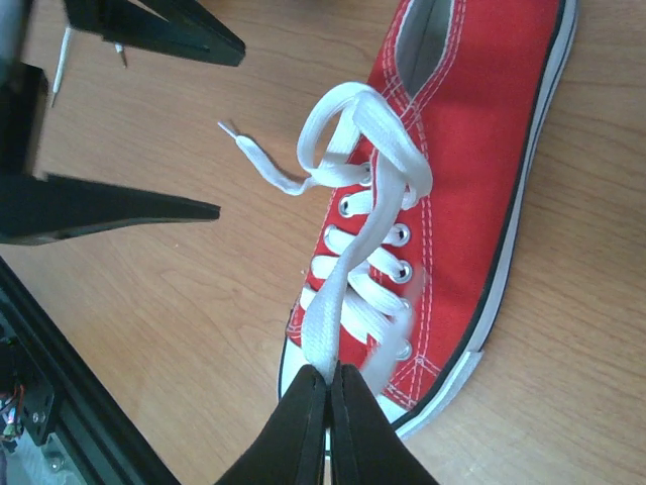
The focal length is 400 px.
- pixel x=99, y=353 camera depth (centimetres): 36.4
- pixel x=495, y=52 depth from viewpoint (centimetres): 15.0
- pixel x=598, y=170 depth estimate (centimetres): 16.5
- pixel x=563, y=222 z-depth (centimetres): 17.0
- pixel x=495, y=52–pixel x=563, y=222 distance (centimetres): 7.8
